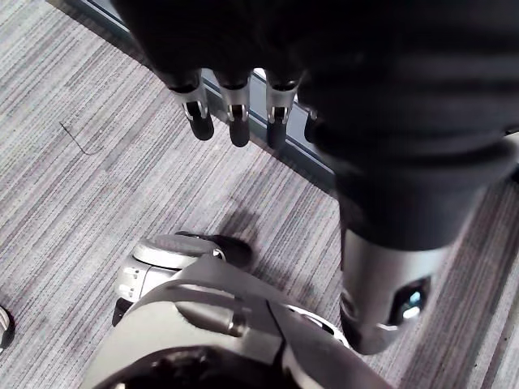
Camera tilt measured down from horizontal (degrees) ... 78
